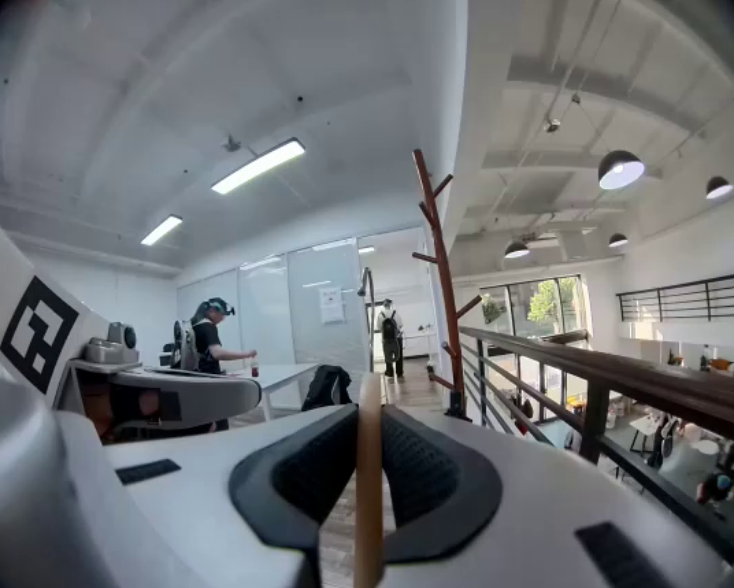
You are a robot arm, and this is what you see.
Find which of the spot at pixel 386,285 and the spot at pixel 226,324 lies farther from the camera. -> The spot at pixel 386,285.
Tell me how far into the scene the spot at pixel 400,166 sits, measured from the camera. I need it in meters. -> 2.79 m.
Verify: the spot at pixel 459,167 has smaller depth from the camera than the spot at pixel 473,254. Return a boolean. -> True
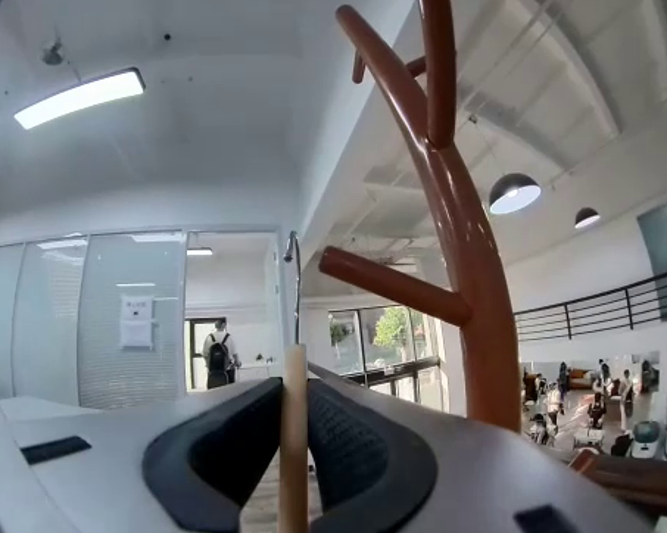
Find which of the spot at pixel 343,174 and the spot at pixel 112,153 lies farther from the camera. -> The spot at pixel 112,153.
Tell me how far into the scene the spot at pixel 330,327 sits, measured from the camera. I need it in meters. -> 5.85 m.
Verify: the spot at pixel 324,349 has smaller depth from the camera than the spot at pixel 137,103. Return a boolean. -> False
